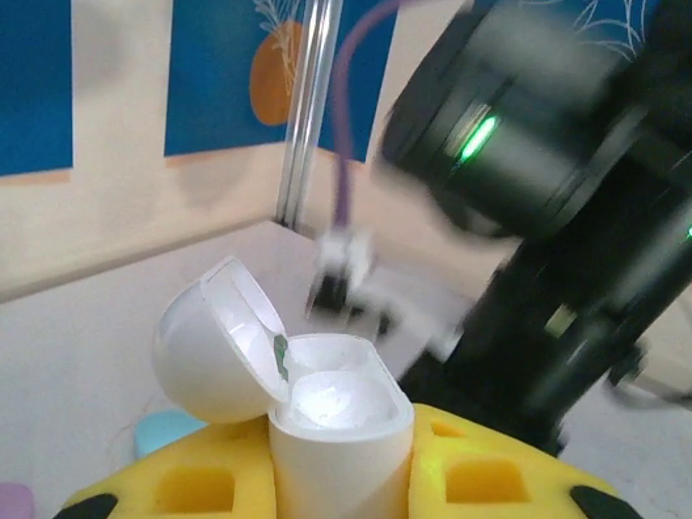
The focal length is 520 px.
deeper of point (370, 274) and point (636, 413): point (636, 413)
distance camera to the white case @ (332, 456): 6.5 cm
distance camera to point (514, 20): 14.7 cm
estimated depth of point (385, 515): 6.9 cm
nearest to cam (point (430, 270)|point (117, 161)): point (117, 161)
camera-to-point (22, 346) distance: 48.1 cm
distance the white case @ (332, 456) to point (430, 270): 77.1 cm
